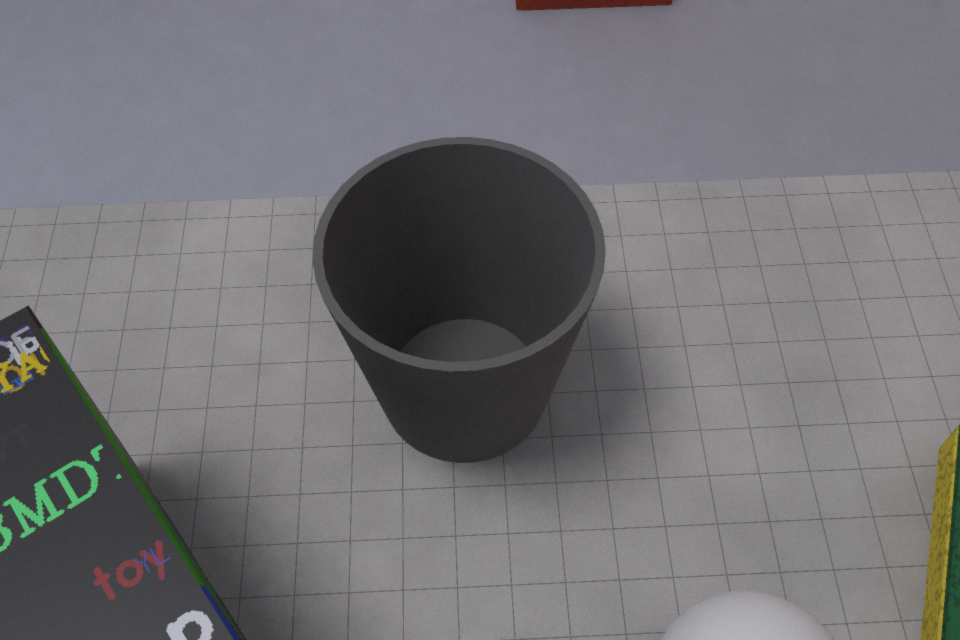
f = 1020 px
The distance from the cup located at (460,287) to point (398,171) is 62 mm.
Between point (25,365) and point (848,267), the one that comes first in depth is point (25,365).
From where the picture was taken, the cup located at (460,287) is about 373 mm away.
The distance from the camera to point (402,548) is 341 mm.
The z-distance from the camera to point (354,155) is 1528 mm.
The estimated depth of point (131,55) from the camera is 1649 mm.
